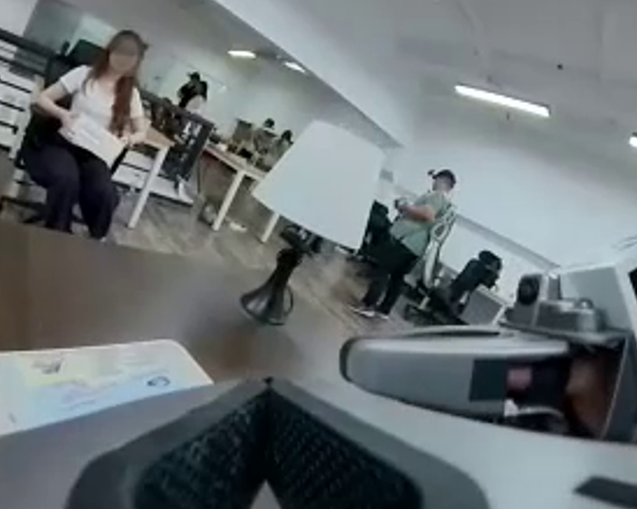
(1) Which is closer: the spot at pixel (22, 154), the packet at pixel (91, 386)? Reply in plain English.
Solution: The packet at pixel (91, 386).
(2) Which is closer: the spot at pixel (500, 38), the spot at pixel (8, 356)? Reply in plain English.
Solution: The spot at pixel (8, 356).
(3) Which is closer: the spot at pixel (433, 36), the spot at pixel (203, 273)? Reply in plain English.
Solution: The spot at pixel (203, 273).
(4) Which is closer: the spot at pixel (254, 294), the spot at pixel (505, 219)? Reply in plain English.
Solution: The spot at pixel (254, 294).
